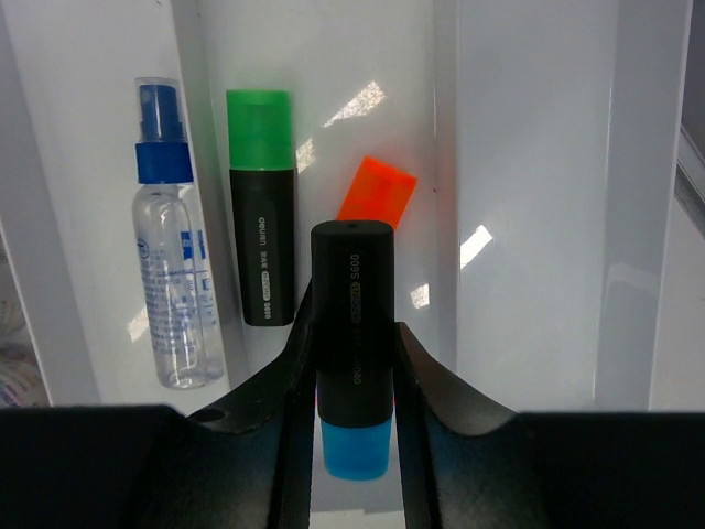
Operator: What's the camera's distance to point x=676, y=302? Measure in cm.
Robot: 22.9 cm
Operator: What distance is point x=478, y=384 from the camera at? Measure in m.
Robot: 0.233 m
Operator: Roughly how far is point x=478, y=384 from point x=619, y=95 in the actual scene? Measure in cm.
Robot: 15.5 cm
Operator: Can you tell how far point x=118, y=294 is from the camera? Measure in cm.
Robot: 21.0 cm
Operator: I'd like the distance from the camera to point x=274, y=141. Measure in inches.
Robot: 7.1 in
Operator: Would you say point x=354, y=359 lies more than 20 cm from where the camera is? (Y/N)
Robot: N
